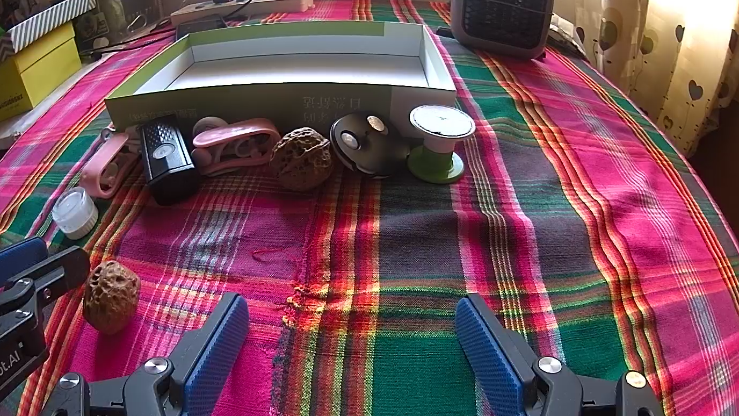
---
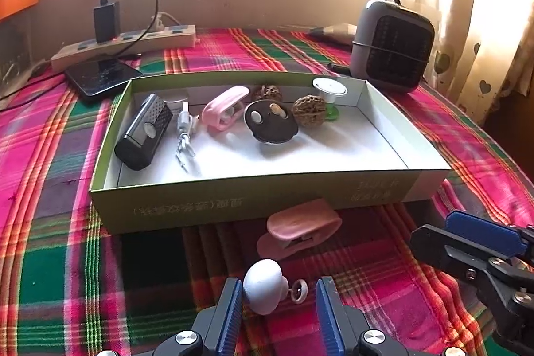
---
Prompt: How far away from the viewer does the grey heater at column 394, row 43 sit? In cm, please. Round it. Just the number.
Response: 29

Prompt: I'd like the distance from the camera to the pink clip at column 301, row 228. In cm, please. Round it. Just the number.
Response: 14

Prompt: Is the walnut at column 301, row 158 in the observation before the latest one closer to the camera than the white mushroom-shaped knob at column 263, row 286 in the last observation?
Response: no

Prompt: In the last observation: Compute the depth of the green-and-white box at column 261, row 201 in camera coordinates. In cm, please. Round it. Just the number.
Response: 15

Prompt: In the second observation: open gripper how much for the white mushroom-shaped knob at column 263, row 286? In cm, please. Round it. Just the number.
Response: 2

